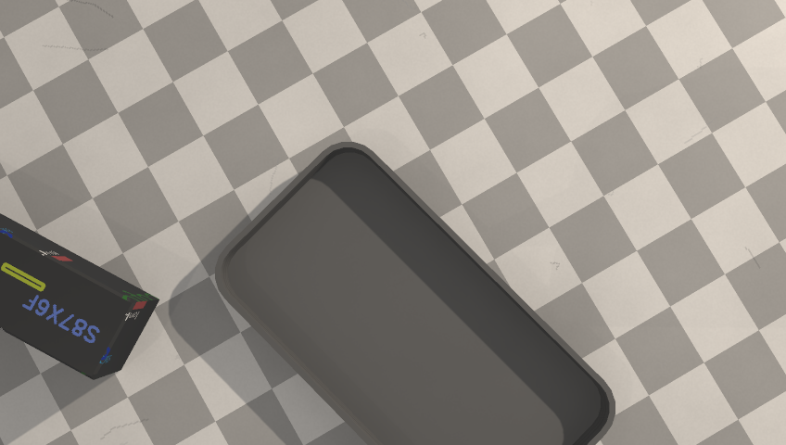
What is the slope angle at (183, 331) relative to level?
0 degrees
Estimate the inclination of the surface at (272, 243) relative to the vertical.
90 degrees
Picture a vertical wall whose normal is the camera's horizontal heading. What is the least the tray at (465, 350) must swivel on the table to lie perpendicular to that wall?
42 degrees
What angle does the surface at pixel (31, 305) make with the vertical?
90 degrees
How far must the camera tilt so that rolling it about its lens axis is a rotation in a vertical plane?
86 degrees
